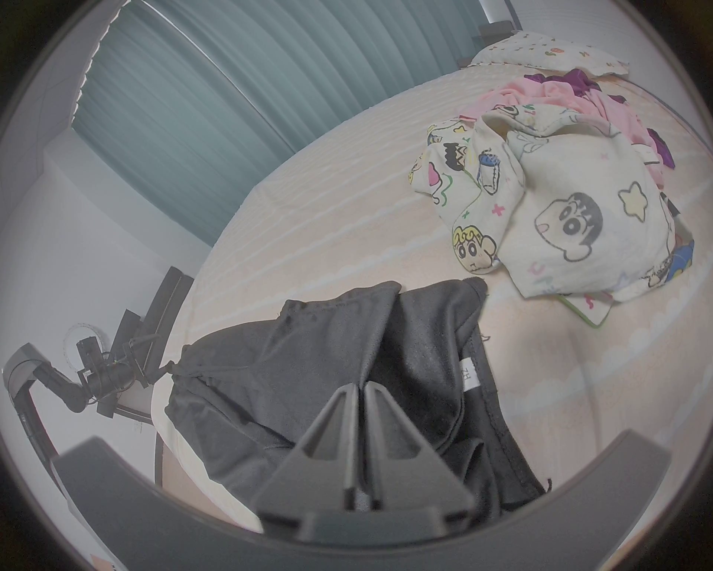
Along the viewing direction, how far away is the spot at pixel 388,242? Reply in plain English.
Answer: Approximately 207 millimeters.
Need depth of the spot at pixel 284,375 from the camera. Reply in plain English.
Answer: The camera is 169 millimeters from the spot at pixel 284,375.
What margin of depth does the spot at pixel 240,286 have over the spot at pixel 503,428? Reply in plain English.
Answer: Looks like 283 millimeters.
